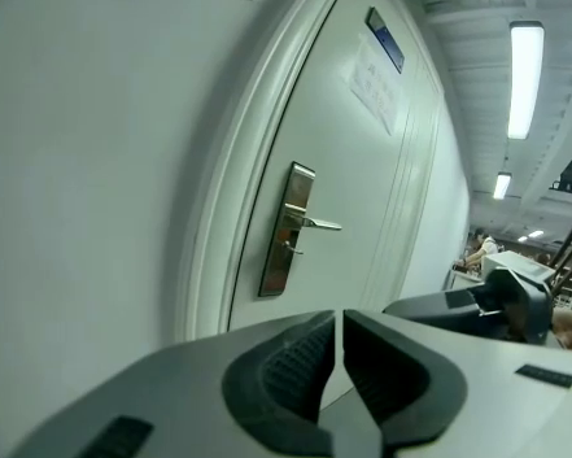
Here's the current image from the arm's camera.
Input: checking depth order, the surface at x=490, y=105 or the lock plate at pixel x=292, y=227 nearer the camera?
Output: the lock plate at pixel x=292, y=227
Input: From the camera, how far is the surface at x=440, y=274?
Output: 1895 millimeters
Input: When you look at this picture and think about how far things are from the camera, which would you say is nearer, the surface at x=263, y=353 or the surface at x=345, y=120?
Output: the surface at x=263, y=353
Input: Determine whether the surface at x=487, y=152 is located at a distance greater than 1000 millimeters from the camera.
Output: yep
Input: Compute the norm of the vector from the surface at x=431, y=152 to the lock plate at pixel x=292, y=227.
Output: 1028 millimeters
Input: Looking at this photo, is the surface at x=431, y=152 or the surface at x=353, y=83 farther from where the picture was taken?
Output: the surface at x=431, y=152
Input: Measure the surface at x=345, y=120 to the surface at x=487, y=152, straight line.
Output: 2834 millimeters
